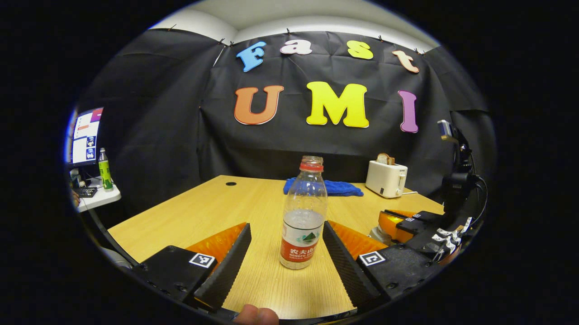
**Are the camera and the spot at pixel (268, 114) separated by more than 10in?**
Yep.

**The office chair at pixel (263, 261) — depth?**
Not in view.

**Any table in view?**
Yep.

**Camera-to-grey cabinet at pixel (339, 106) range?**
Can't see any grey cabinet.

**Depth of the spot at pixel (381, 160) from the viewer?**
Approx. 22.8in.

